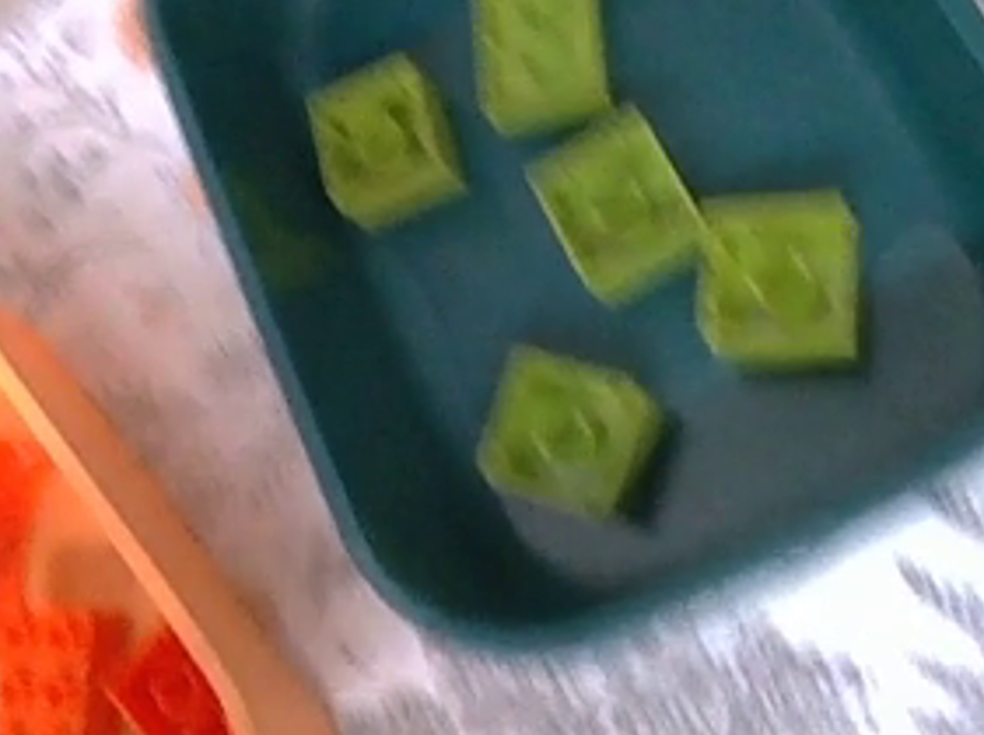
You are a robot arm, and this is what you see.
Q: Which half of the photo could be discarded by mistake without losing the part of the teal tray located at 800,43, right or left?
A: left
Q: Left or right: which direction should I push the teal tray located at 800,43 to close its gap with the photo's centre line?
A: left
